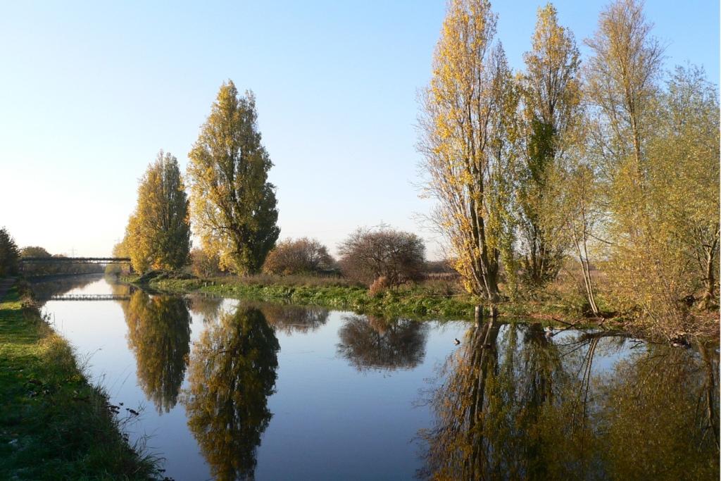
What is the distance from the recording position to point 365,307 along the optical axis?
21.8 meters

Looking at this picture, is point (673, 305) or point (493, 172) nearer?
point (673, 305)

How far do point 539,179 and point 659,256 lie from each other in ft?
26.6

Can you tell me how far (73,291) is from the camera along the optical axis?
44.0 m

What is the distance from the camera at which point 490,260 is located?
19.4 metres

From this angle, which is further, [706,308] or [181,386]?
[706,308]

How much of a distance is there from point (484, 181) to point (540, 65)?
17.9ft

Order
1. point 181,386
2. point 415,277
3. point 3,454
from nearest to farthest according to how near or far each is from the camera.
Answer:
1. point 3,454
2. point 181,386
3. point 415,277

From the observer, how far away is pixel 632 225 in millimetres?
12328

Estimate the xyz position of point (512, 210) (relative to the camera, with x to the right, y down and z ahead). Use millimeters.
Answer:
(5509, -1094, 19234)

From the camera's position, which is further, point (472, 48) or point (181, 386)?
point (472, 48)

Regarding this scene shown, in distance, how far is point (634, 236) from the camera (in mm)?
12156

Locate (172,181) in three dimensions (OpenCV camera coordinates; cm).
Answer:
(-1730, -543, 4888)

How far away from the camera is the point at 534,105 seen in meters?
20.5

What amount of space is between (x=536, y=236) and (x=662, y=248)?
25.4ft

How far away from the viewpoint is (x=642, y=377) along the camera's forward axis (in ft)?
30.7

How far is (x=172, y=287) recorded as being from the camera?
133 feet

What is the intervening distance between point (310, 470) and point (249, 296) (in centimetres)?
2444

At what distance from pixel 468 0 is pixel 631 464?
18.0m

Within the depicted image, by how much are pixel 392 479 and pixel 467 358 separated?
603 cm

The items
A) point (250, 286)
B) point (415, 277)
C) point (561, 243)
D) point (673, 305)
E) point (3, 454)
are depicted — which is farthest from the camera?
point (250, 286)

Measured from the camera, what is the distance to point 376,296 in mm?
22375

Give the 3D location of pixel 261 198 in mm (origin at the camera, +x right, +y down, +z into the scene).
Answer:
(-6197, -2602, 33344)
